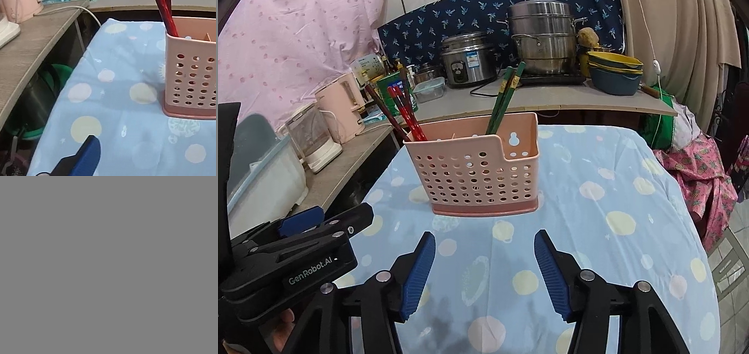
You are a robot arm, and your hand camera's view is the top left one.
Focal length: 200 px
Report the depth difference of the point at (20,133) with respect to the point at (56,158). In centimetres, please. 25.5
How far back from the lens is the point at (141,32) (centimetres)? 50.1
how much farther is the point at (166,140) compared to the point at (206,56)
In centimetres, please. 6.7
How far into the scene is the point at (183,128), counting from the camera (centimetres)? 29.3
what is distance of the point at (25,139) to the camera
In centimetres, please. 57.6
What is the distance between the point at (166,140) and the point at (20,133), measured point to point (centimetres)? 44.9
Say how far the point at (141,32) is from the point at (56,158). In centimetres, please. 36.2
